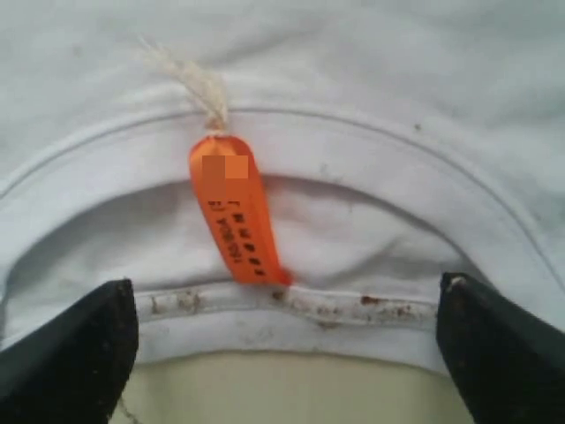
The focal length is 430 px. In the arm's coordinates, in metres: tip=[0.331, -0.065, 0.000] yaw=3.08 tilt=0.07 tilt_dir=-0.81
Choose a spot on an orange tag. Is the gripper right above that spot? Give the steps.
Orange tag: pixel (234, 208)
Where the gripper would land: (288, 289)
Offset right in the image ≈ -0.013 m
Offset up in the image ≈ 0.029 m
Image right, in the arm's axes = (cos(yaw), sin(yaw)) = (cos(3.08), sin(3.08)) = (-0.998, 0.062)
Image up, in the arm's axes = (-sin(yaw), cos(yaw)) = (-0.062, -0.998)
Move = offset right · image right + offset up · image up = -0.013 · (-0.998, 0.062) + 0.029 · (-0.062, -0.998) = (0.011, -0.030) m
New position = tip + move = (0.331, -0.065) + (0.011, -0.030) = (0.342, -0.095) m
Length of the move = √(0.011² + (-0.030)²) = 0.032 m
Lined up (within 0.02 m)? 0.032 ≥ 0.02, so no
